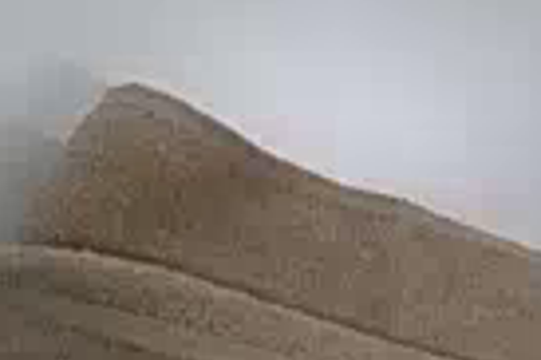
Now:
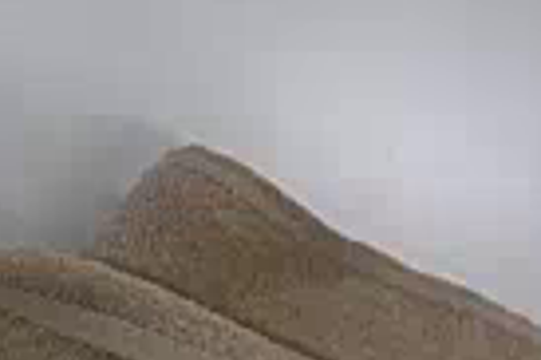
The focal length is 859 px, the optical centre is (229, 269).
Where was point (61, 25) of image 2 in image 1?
out of view
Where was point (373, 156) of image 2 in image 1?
[281, 5]
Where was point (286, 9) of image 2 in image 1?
out of view
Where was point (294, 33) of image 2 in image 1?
out of view
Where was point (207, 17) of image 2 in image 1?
out of view
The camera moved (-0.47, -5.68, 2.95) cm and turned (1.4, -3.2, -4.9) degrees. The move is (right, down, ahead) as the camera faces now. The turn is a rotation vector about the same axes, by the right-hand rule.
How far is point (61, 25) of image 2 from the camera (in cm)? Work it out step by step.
In image 1: out of view, so can't triangulate
Depth ≈ 28.8 cm
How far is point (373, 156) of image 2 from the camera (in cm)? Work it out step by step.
In image 1: (281, 5)
Lens distortion: small
Without the rotation = (281, 5) rotated by (-1.4, 3.2, 4.9) degrees = (350, 34)
Shift in y = 34 − 156 = -122 px
Pixels from centre = 34 − 269 = -235 px
Depth = (focal length × move down − pixels from centre × move ahead) ÷ shift = (859 × (-5.68) − (-235) × 2.95) ÷ (-122) = (-4879.12 − (-693.25)) ÷ (-122) = -4185.87 ÷ (-122) = 34.3 cm
